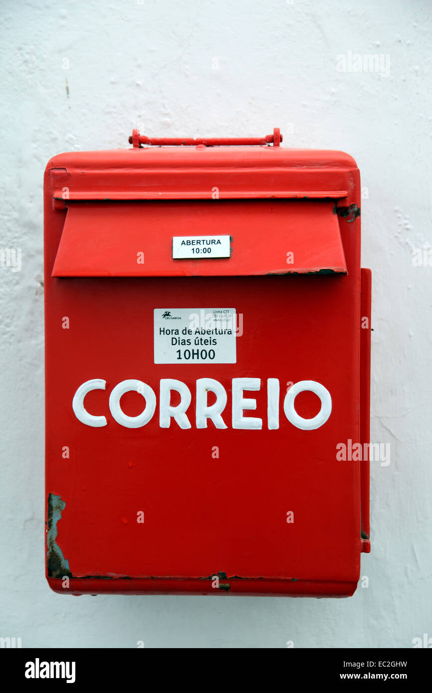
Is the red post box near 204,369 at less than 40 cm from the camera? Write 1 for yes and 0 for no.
0
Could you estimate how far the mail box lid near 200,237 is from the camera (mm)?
656
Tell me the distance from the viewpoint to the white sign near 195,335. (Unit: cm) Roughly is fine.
67
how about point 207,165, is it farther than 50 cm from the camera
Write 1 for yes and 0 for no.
1
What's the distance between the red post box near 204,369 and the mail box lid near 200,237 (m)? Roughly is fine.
0.16
